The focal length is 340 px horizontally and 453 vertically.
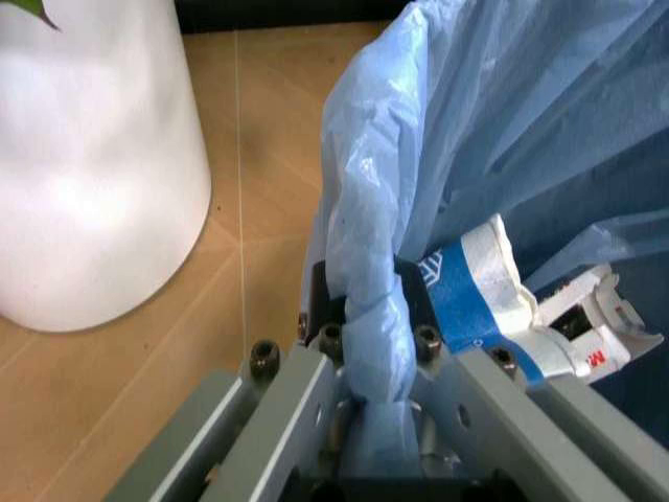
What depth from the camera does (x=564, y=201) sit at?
0.641 ft

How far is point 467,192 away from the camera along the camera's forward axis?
0.654 feet

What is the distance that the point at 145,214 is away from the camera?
390 millimetres

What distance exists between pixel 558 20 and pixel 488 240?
0.277 feet

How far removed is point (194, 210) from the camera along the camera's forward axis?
486mm

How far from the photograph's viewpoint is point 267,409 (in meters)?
0.07

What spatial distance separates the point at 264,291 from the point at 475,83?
39.3 centimetres

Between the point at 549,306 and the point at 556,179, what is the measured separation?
0.06 meters

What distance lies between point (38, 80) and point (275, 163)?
1.211 feet

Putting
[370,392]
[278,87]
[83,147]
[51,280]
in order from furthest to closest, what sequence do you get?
1. [278,87]
2. [51,280]
3. [83,147]
4. [370,392]

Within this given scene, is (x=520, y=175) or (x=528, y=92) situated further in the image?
(x=520, y=175)

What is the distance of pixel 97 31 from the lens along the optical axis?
267 millimetres

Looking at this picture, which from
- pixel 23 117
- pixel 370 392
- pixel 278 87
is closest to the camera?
pixel 370 392

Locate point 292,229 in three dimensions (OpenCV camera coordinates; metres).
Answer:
(-0.063, -0.028, 0.544)

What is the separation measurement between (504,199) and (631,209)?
2.62 inches

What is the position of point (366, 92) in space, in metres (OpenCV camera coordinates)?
(0.010, -0.035, 0.099)

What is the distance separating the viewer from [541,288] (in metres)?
0.22

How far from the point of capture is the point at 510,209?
0.663ft

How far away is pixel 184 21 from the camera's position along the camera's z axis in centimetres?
72.5

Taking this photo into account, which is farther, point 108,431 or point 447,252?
point 108,431

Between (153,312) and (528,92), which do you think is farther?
(153,312)

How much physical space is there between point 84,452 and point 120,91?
1.029ft

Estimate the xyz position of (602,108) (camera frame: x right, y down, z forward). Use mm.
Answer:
(133, -53, 165)
